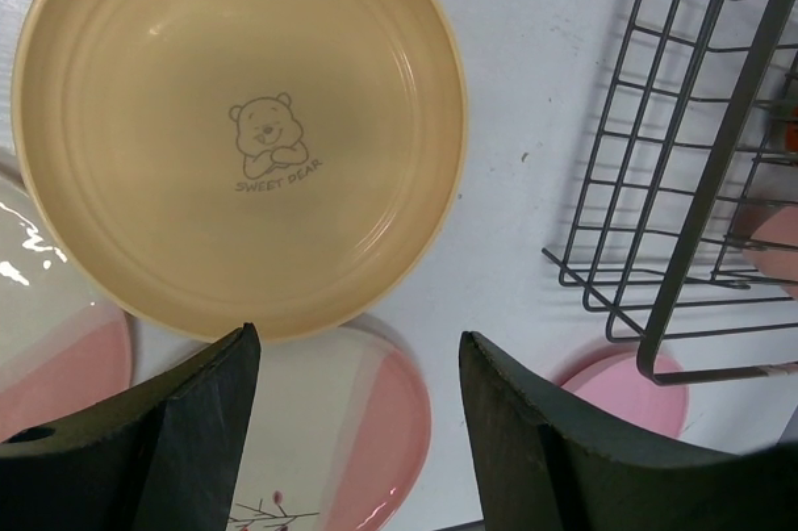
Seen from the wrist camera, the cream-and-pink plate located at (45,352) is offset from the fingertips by 15.4 centimetres to the left.
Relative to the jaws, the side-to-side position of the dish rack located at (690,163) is 24.0 centimetres to the right.
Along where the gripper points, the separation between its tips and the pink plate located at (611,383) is 13.3 centimetres.
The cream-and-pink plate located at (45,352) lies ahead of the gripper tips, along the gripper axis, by 4.4 centimetres.
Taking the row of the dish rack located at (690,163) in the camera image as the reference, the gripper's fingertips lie below it.
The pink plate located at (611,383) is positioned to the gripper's right.
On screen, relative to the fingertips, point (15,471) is lower.
